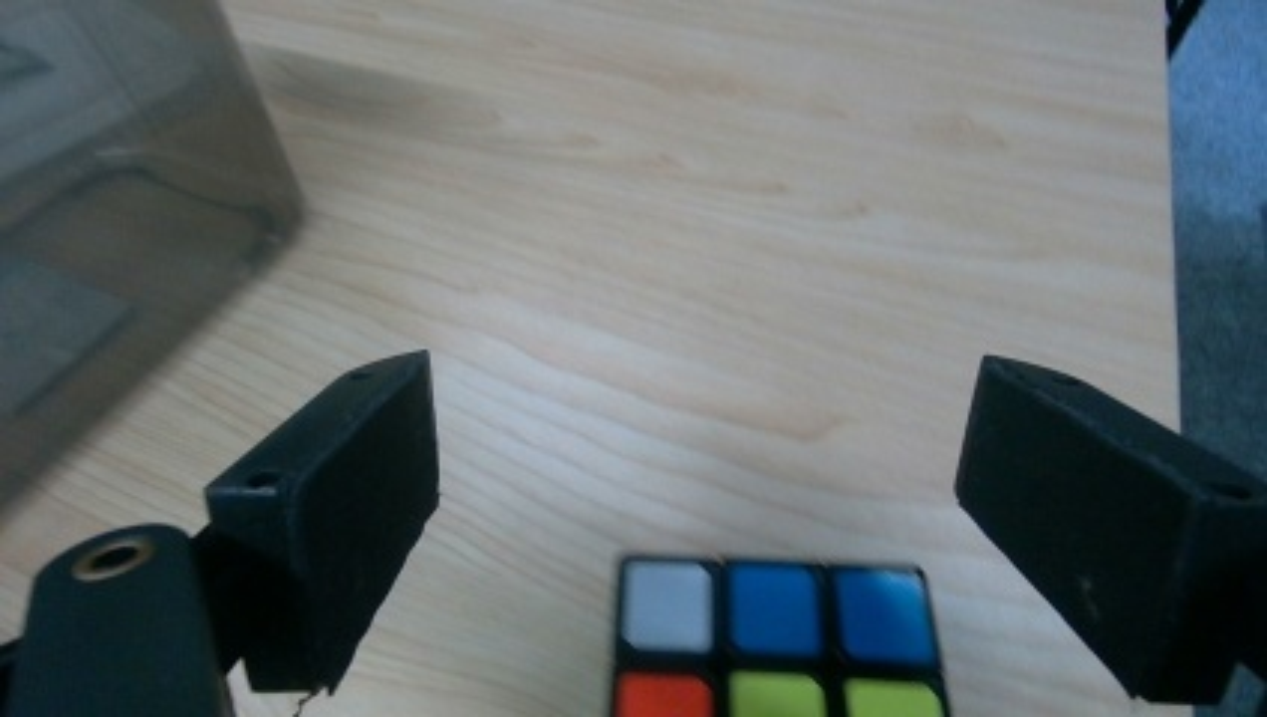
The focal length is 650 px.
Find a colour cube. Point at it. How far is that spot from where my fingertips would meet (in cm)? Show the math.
Where the fingertips would meet: pixel (683, 408), depth ~ 11.2 cm
Colour cube: pixel (754, 637), depth ~ 11.0 cm
Forward = object depth - fingertip depth = 11.0 - 11.2 = -0.2 cm
Right of the fingertips ~ 1.2 cm
Down from the fingertips ~ 3.9 cm
Total distance = sqrt(forward**2 + right**2 + down**2) = sqrt((-0.2)**2 + 1.2**2 + 3.9**2) = 4.1 cm
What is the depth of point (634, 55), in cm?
32.4
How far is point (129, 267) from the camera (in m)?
0.248
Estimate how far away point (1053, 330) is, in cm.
21.5
